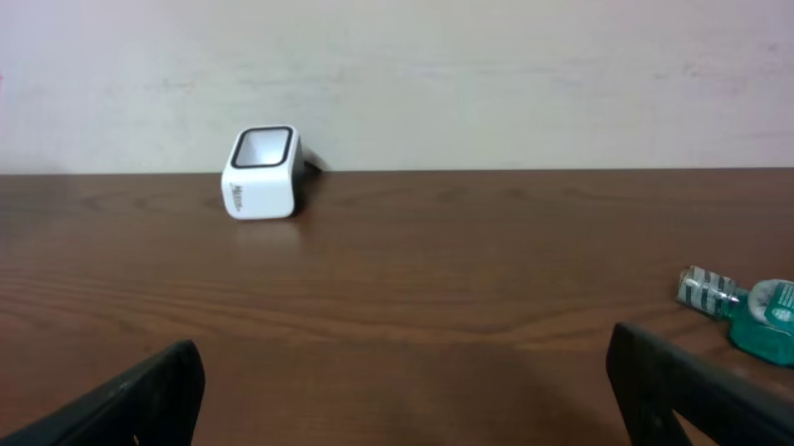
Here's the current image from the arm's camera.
Operator: How much left-right adjustment before the fingers are lined up with the bottle at pixel 757,310?
(a) right by 26 cm
(b) left by 26 cm
Robot: (a)
Operator: How much further along its pointing direction must the tool tip go to reach the level of the bottle at pixel 757,310?
(a) 10 cm
(b) 16 cm
Robot: (b)
